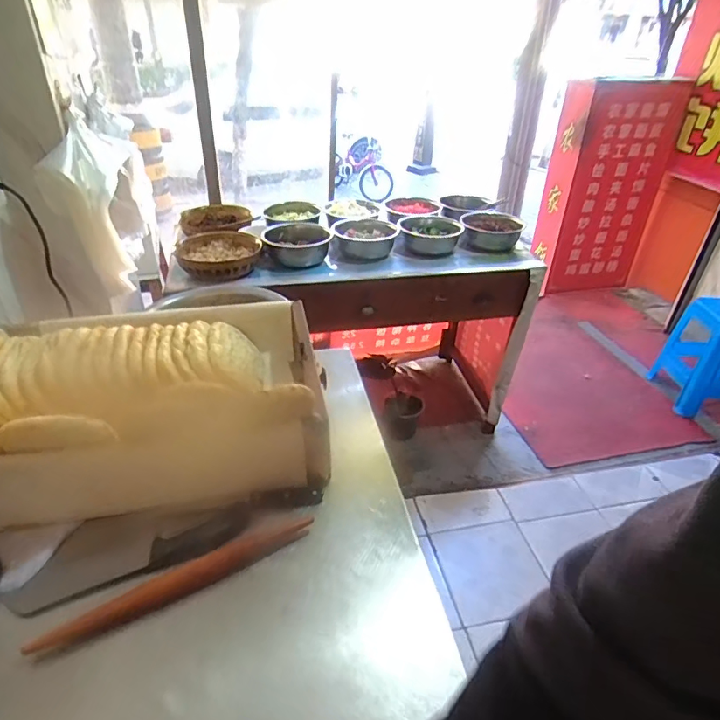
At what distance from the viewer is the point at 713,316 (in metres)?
2.231

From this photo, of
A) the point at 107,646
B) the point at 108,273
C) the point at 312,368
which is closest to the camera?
the point at 107,646

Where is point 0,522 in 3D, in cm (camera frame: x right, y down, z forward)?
(-44.8, 20.3, 61.8)

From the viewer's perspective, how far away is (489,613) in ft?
4.614

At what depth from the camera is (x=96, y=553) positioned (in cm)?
59.1

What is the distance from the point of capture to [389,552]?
0.620 meters

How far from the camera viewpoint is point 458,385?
7.627 feet

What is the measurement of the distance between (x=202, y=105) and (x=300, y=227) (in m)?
0.477

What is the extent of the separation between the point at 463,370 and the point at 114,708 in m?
2.119

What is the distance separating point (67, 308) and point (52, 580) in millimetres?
651

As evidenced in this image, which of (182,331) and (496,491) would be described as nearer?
(182,331)

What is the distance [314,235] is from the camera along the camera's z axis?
169.6 centimetres

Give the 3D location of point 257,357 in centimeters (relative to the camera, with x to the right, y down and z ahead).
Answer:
(-18.3, -0.4, 88.4)

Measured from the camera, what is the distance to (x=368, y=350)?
246.8 centimetres

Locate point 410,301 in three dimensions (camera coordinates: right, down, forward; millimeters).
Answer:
(167, -193, 1654)

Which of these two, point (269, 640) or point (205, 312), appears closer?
point (269, 640)

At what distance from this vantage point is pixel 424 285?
162.8cm

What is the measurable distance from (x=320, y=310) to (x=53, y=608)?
120.6cm

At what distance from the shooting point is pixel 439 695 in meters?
0.488

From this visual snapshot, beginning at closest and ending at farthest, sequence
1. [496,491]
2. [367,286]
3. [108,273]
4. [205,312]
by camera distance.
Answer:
[205,312] < [108,273] < [367,286] < [496,491]

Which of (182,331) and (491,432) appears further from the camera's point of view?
(491,432)

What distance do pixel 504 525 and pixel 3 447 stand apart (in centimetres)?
149.4

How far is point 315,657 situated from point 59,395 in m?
0.513
